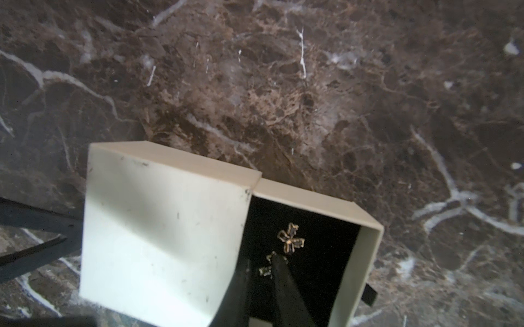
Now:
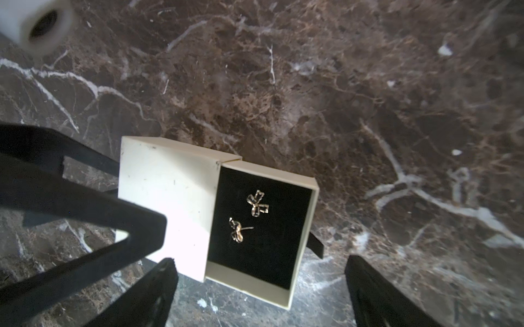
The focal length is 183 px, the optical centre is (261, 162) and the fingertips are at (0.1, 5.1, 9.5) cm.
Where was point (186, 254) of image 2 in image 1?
[192, 313]
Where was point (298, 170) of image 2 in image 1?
[333, 187]
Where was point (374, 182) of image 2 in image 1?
[424, 200]
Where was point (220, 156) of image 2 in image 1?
[243, 177]
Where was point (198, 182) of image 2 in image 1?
[216, 217]
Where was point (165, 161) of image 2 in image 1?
[164, 185]
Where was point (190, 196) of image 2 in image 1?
[204, 236]
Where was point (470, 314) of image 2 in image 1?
out of view
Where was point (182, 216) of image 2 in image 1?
[190, 263]
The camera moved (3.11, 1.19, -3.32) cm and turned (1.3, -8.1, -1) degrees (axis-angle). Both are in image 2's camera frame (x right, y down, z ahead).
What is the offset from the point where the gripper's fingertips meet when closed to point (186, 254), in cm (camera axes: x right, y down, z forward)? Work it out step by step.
Same point in image 1: (192, 313)
Lens distortion: small
Without the rotation = (192, 313) rotated by (-1.3, 8.1, 1) degrees = (217, 312)
Shift in y = 312 - 254 = 58 px
Pixels from centre = 312 - 162 = 150 px
Depth = (focal length · move down - pixels from centre · move ahead) / shift = (183 · 1.19 - 150 · (-3.32)) / 58 = (217.77 - (-498)) / 58 = 715.77 / 58 = 12.3 cm
Right of the camera ≈ -5.1 cm
Down from the camera ≈ 5.8 cm
Offset = (right, down, depth) - fingertips = (-5.1, 5.8, 12.3) - (0.1, 5.1, 9.5) = (-5.2, 0.7, 2.8) cm
Would the fingertips close on that exact spot? no
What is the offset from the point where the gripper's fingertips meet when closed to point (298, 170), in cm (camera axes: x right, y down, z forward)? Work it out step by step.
Same point in image 1: (333, 187)
Lens distortion: small
Without the rotation = (333, 187) rotated by (-1.3, 8.1, 1) degrees = (365, 195)
Shift in x = 365 - 298 = 67 px
Pixels from centre = 365 - 261 = 104 px
Depth = (focal length · move right - pixels from centre · move ahead) / shift = (183 · 3.11 - 104 · (-3.32)) / 67 = (569.13 - (-345.28)) / 67 = 914.41 / 67 = 13.6 cm
Right of the camera = (x - centre x) · depth / focal length = (298 - 261) · 13.6 / 183 = 2.7 cm
Down from the camera = (y - centre y) · depth / focal length = (170 - 162) · 13.6 / 183 = 0.6 cm
Offset = (right, down, depth) - fingertips = (2.7, 0.6, 13.6) - (0.1, 5.1, 9.5) = (2.6, -4.5, 4.1) cm
Would the fingertips close on that exact spot? no
